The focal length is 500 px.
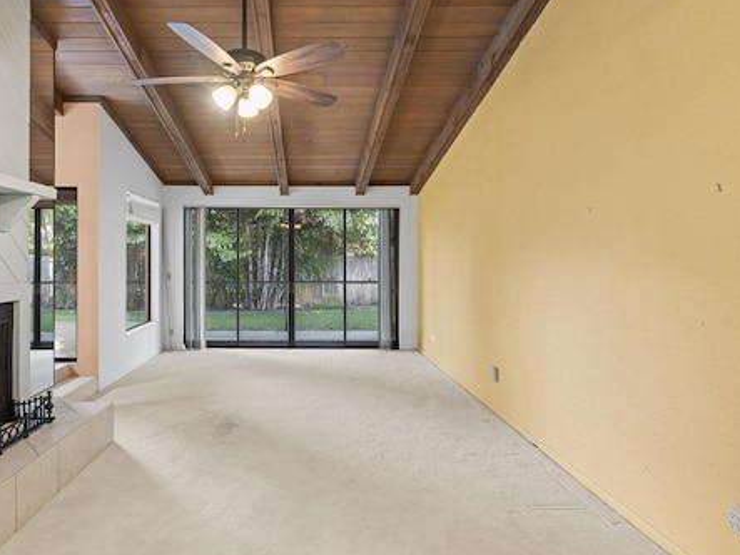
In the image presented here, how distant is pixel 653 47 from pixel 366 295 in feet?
19.7

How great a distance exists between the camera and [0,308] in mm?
2790

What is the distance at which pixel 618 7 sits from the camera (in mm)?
2967

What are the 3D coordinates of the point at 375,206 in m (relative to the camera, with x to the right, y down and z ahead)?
(0.04, -1.09, 7.67)

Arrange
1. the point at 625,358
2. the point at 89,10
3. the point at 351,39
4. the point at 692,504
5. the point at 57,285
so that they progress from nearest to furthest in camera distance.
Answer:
the point at 692,504 → the point at 625,358 → the point at 89,10 → the point at 351,39 → the point at 57,285

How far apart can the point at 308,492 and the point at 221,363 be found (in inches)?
152

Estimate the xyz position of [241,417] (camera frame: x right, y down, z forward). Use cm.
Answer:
(-114, 122, 433)

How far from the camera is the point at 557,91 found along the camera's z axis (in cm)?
361

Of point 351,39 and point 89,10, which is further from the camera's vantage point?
point 351,39

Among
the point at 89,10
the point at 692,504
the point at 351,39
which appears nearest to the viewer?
the point at 692,504

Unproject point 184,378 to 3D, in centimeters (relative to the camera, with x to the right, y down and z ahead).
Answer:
(-216, 117, 563)

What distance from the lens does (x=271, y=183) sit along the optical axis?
735 cm

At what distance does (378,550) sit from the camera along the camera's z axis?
2.44 metres

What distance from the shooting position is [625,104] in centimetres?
290

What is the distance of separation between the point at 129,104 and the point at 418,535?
15.9 ft

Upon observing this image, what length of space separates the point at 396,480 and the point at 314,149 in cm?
437

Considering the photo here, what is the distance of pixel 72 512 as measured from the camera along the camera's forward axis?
256 cm

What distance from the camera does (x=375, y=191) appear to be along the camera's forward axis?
766cm

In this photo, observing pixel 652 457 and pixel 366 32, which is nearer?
pixel 652 457

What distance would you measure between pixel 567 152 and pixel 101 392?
15.6 ft

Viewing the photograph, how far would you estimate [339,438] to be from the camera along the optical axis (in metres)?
3.91

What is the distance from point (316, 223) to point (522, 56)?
4828 millimetres

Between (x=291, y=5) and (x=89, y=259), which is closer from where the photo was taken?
(x=291, y=5)
